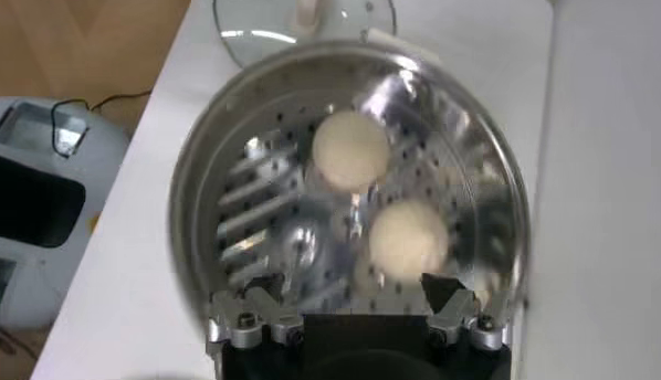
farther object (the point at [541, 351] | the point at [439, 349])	point at [541, 351]
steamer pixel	[201, 178]
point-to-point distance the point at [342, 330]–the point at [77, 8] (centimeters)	164.0
